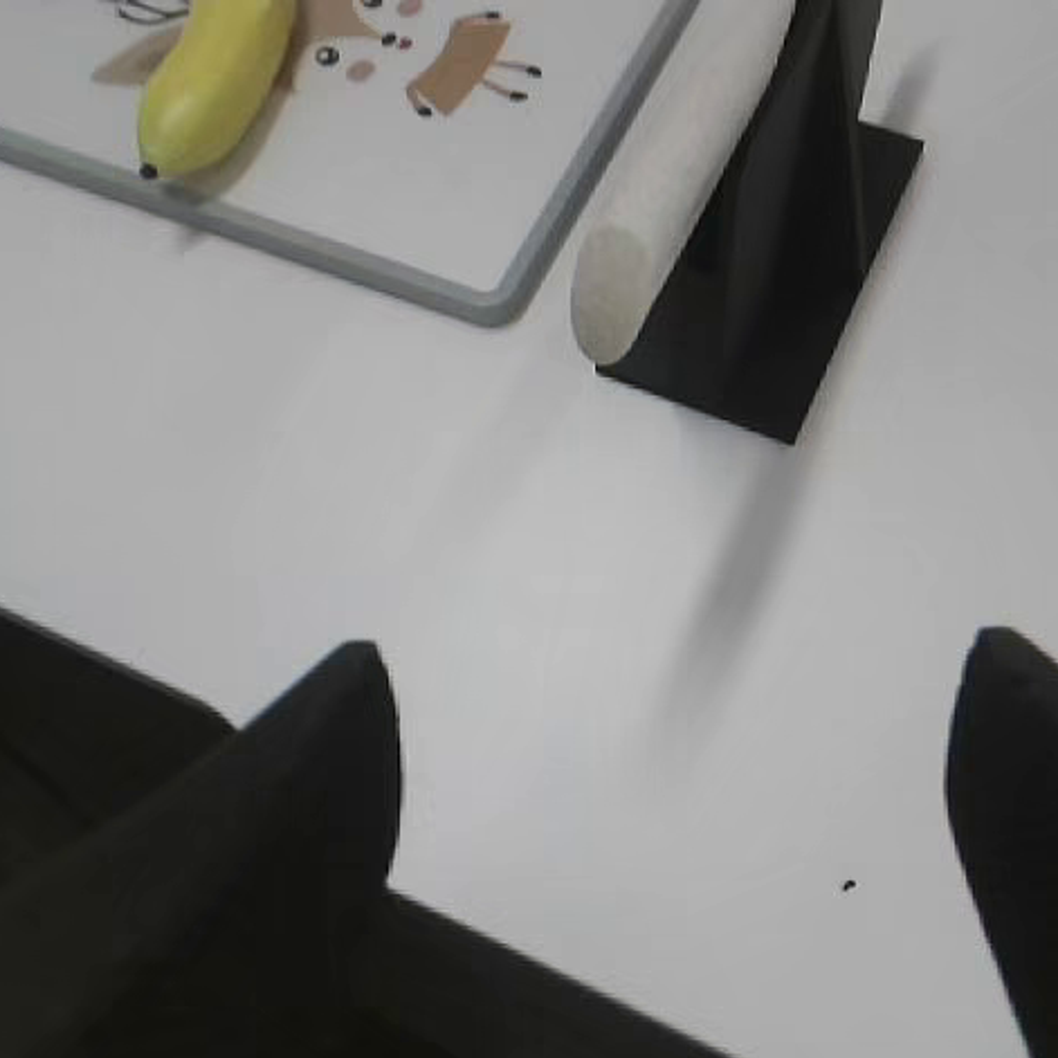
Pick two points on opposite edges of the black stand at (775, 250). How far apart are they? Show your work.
Real size ≈ 15.2 cm
Edge pixels: (697, 407), (871, 59)
Size in pixels = √((871 − 697)² + (407 − 59)²) = 389 px
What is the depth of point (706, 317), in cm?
35.1
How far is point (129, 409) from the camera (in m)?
0.388
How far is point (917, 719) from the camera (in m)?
0.344
